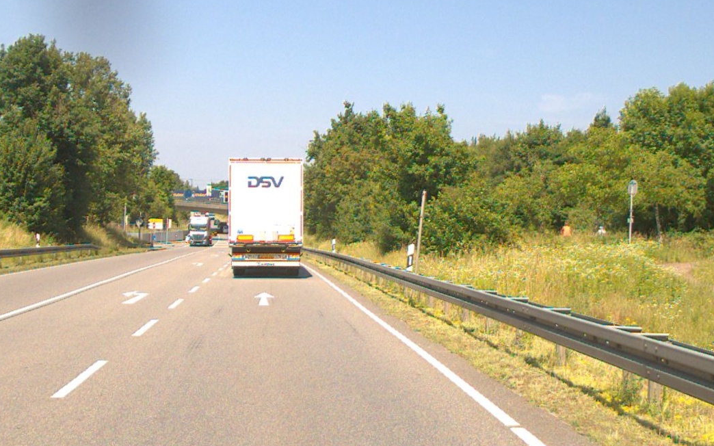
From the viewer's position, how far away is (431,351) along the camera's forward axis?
46.1 feet

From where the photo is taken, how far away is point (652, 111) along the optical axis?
65690 millimetres

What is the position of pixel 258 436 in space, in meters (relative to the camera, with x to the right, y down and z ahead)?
(-0.74, 1.52, 8.24)

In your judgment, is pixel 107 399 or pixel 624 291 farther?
pixel 624 291

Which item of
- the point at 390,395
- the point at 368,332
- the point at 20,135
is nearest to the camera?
the point at 390,395

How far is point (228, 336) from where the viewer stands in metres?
16.1

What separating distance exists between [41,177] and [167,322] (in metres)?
51.1

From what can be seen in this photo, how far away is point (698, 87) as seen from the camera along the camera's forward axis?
64.6m

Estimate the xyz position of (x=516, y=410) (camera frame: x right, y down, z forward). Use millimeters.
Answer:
(1368, 1529, 9559)

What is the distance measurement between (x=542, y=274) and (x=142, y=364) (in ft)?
39.0

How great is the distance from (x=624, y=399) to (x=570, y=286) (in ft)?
47.0

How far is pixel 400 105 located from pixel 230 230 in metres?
22.1

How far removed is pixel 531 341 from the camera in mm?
14285

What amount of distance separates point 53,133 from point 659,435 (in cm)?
6858

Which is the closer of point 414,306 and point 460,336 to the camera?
point 460,336

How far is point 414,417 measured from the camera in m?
9.19

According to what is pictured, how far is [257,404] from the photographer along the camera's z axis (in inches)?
381

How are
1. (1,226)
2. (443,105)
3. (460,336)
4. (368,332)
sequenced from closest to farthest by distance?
1. (460,336)
2. (368,332)
3. (443,105)
4. (1,226)

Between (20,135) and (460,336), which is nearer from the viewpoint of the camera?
(460,336)

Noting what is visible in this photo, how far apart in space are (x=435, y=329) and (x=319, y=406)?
759 cm

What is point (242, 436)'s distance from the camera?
8.35 meters

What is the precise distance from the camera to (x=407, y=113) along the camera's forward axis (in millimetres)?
56510

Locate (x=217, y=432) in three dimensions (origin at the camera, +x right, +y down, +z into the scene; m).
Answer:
(-1.07, 1.53, 8.41)
